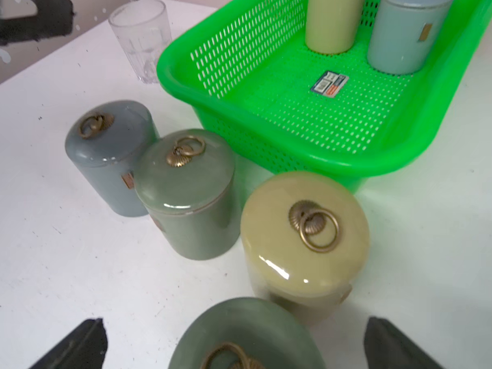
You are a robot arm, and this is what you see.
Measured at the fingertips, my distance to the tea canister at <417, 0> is 389 millimeters.
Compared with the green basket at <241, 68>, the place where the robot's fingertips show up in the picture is lower.
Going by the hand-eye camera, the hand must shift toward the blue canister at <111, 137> up.
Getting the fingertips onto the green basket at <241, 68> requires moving 8 millimeters to the right, 43 millimeters up and 342 millimeters forward.
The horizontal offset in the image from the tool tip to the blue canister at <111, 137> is 105 millimeters to the left.
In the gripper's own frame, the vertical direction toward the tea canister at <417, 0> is up.
